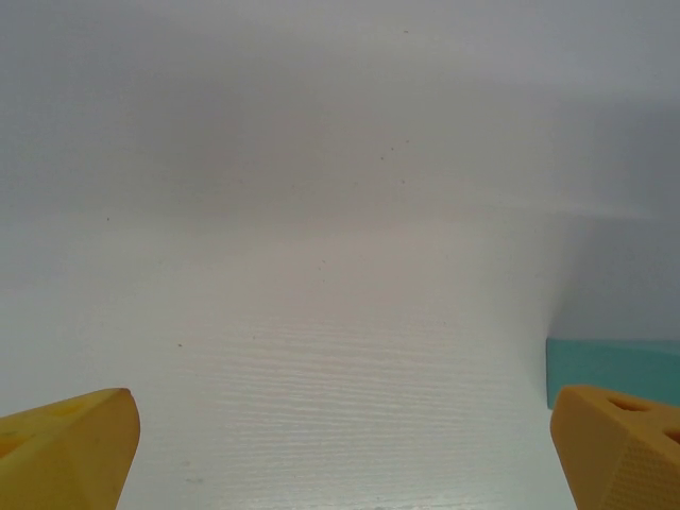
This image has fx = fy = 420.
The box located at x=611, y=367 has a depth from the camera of 212 mm.
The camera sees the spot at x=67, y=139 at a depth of 193 mm.
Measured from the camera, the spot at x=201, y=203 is 205 mm away.
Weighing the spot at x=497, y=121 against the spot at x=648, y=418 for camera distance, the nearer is the spot at x=648, y=418.
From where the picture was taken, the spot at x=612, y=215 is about 264 mm away.
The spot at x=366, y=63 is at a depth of 234 mm.
